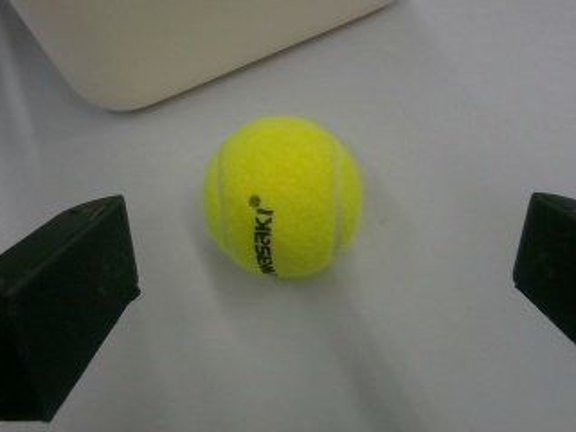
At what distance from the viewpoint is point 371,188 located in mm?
208

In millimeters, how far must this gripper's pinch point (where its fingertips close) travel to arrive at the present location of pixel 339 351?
78

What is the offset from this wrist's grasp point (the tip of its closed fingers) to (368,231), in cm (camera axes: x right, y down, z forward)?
(2.9, 0.1, 8.4)

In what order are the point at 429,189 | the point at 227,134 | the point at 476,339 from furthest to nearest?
the point at 227,134 > the point at 429,189 > the point at 476,339

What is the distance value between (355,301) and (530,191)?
113mm

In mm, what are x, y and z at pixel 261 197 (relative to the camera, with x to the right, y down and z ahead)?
(-9, -7, 136)

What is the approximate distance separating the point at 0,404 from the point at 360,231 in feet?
0.521

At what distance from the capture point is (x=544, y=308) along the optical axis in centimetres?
8.0

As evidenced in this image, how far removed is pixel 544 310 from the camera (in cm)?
8.0

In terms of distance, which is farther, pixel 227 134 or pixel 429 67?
pixel 429 67

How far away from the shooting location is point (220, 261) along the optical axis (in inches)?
7.50

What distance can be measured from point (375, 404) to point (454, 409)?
0.105 ft

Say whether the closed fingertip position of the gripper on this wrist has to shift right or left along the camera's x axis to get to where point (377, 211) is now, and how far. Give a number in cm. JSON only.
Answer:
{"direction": "right", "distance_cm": 3.5}

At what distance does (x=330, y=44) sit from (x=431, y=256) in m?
0.161

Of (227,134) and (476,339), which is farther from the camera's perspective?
(227,134)

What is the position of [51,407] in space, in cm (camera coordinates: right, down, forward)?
(-3.9, 3.1, 6.4)

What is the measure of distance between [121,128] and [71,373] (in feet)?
0.628

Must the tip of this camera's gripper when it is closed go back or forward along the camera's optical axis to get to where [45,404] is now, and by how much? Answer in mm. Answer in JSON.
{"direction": "back", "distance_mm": 49}

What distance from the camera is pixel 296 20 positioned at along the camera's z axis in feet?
0.778

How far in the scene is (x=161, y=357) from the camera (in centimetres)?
17.0

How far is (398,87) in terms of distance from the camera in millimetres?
243

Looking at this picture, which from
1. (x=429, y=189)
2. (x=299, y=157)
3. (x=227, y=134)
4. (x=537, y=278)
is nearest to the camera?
(x=537, y=278)

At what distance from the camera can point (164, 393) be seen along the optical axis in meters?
0.163

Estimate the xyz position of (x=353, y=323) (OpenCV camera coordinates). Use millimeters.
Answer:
(29, 48, 174)

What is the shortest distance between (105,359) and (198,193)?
0.090 meters

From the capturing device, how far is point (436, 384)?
161mm

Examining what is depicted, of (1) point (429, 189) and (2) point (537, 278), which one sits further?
(1) point (429, 189)
